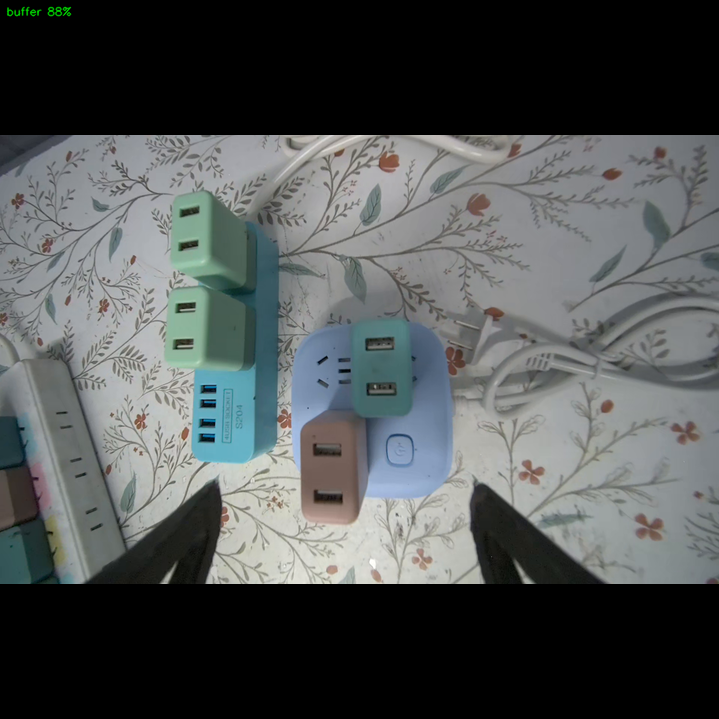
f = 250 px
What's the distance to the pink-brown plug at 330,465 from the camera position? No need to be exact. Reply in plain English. The z-distance from the camera to the pink-brown plug at 330,465 is 107 mm.
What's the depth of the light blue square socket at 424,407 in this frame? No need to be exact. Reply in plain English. The camera depth at the light blue square socket at 424,407 is 145 mm.
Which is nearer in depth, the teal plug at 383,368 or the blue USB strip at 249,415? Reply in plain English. Comparing how far the teal plug at 383,368 and the blue USB strip at 249,415 are from the camera, the nearer is the teal plug.
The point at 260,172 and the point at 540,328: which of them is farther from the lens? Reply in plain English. Comparing the point at 260,172 with the point at 540,328, the object at greater depth is the point at 260,172.
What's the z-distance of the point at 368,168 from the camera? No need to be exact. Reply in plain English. The distance between the lens and the point at 368,168 is 199 mm.
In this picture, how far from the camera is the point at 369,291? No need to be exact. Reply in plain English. The distance from the camera to the point at 369,291 is 190 mm.
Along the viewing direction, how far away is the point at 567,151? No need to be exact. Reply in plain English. From the lens, the point at 567,151 is about 169 mm away.
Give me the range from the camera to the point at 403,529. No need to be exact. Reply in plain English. The point at 403,529 has a depth from the camera of 170 mm.
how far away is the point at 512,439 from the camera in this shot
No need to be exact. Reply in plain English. From the lens, the point at 512,439 is about 161 mm away.
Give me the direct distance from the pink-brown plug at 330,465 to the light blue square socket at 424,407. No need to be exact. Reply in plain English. The distance from the pink-brown plug at 330,465 to the light blue square socket at 424,407 is 66 mm.
